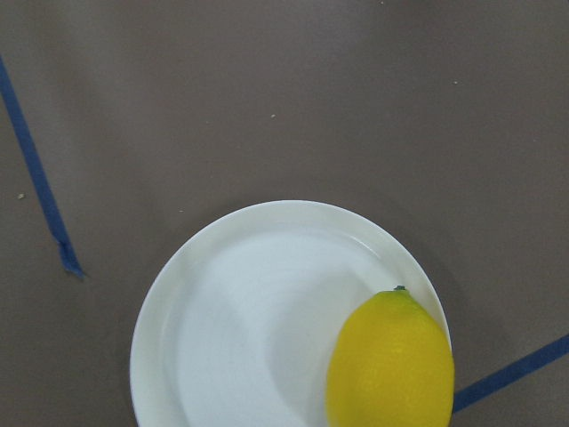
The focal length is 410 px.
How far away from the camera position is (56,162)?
276 millimetres

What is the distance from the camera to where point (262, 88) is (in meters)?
0.28

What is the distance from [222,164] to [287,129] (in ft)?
0.16

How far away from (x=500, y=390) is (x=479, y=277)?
0.213 feet

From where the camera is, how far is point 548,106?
0.901ft

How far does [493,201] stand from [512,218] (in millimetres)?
15

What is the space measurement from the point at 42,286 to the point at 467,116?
0.978 feet

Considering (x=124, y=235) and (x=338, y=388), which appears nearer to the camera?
(x=338, y=388)

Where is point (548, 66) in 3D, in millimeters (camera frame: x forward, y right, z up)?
(280, 180, 102)

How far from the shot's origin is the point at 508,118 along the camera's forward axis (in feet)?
0.90

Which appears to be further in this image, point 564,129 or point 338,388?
point 564,129

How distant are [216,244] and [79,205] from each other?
100mm

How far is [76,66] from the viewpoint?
28.8 centimetres

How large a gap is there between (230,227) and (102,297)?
9.5 cm

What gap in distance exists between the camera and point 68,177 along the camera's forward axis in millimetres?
274

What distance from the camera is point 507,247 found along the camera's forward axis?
25.8 centimetres

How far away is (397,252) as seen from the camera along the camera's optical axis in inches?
9.52

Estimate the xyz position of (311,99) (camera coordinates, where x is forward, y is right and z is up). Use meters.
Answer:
(0.279, 0.018, 0.079)

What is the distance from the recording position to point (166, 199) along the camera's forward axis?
270mm

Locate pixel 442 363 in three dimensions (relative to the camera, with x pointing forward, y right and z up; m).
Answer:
(0.199, 0.076, -0.071)

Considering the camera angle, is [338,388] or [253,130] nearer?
[338,388]
